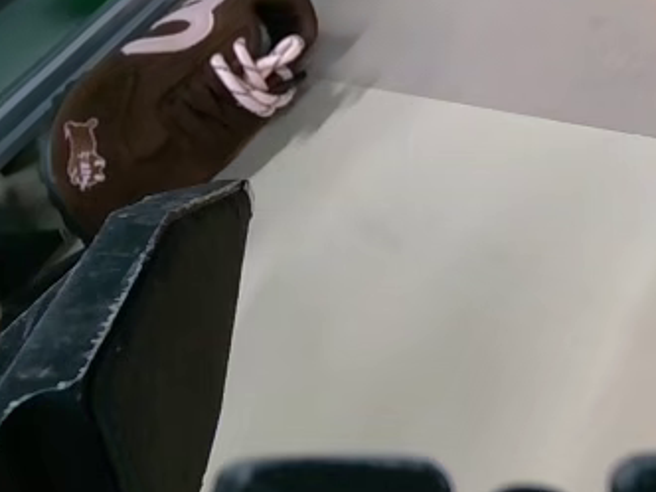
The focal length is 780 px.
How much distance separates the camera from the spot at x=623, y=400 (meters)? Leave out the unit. 0.230
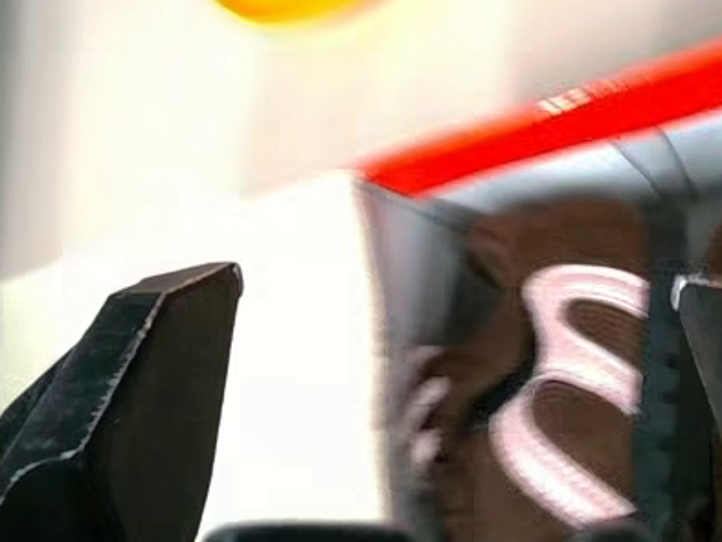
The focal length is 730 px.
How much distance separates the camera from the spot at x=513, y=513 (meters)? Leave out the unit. 0.182
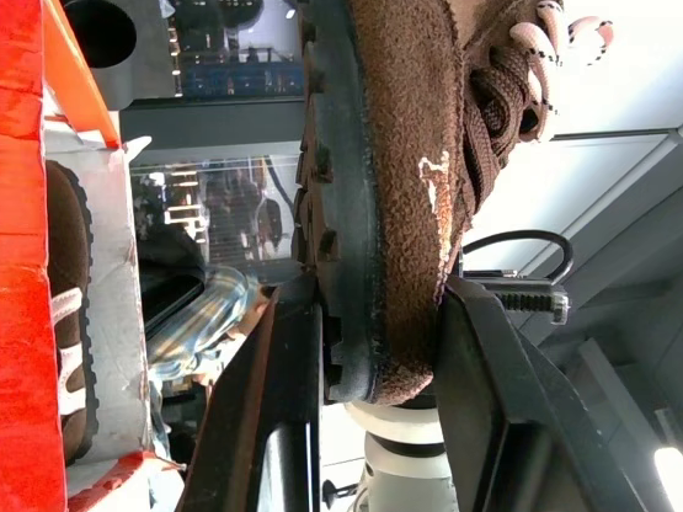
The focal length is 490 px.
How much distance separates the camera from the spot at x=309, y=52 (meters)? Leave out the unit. 0.089
